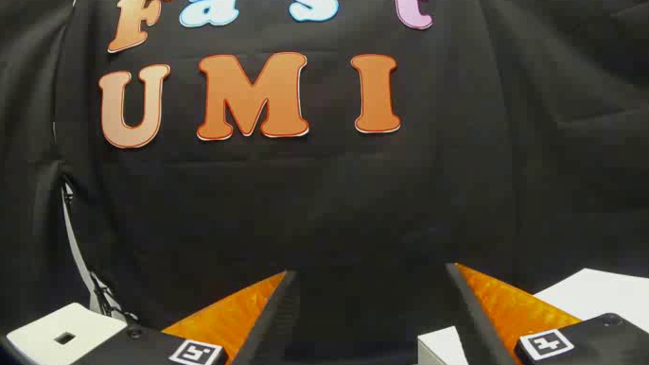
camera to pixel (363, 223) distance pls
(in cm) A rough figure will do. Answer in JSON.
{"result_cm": 118}
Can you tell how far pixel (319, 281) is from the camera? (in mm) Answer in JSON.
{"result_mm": 1219}
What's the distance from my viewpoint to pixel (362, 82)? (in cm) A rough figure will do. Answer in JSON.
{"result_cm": 110}
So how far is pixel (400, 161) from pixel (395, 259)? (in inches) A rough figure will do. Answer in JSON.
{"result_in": 19}
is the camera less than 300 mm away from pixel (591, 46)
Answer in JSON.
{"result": false}
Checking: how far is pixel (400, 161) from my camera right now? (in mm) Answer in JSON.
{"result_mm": 1154}
